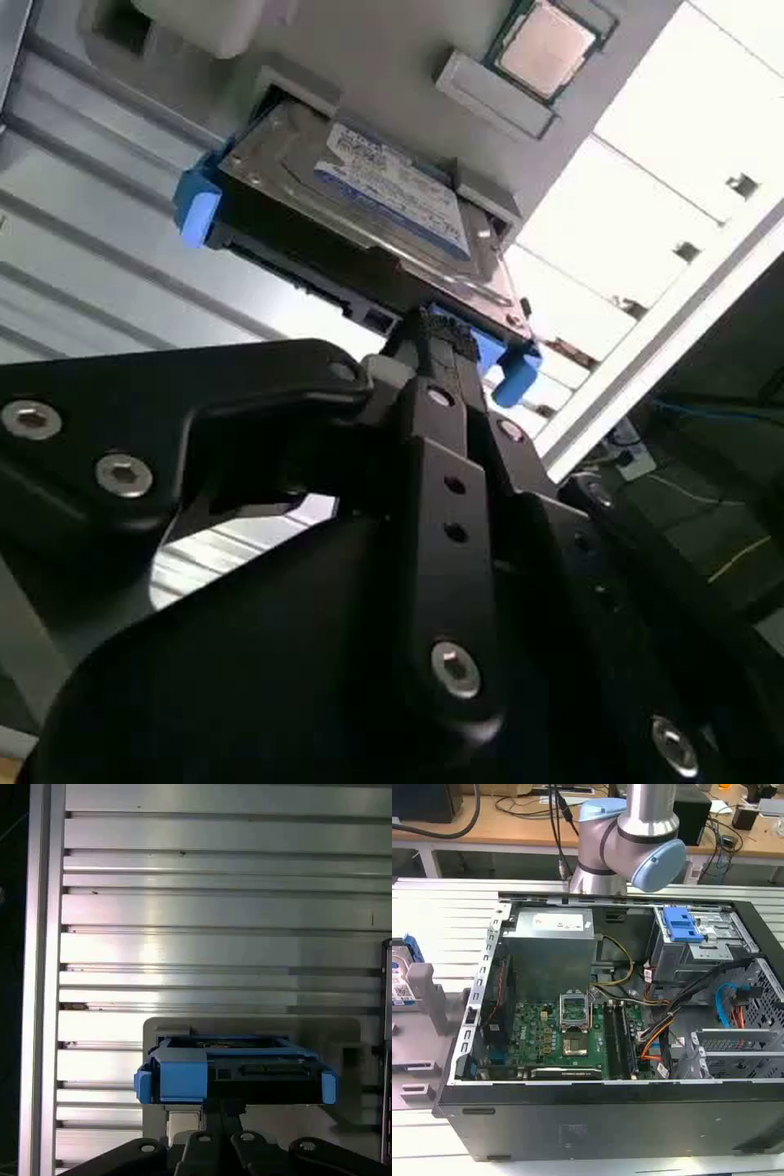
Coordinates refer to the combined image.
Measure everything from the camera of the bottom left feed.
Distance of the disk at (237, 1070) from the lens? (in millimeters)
The disk at (237, 1070) is at a depth of 197 mm.
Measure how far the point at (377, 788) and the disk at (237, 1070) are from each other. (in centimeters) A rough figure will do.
The disk at (237, 1070) lies at a distance from the point at (377, 788) of about 35 cm.
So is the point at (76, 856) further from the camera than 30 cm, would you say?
Yes.
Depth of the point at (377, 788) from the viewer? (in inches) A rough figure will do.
The point at (377, 788) has a depth from the camera of 14 in.
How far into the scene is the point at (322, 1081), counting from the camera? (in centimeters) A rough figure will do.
Along the camera's viewing axis, the point at (322, 1081) is 19 cm out.
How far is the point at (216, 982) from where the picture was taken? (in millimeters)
The range from the camera to the point at (216, 982) is 355 mm.
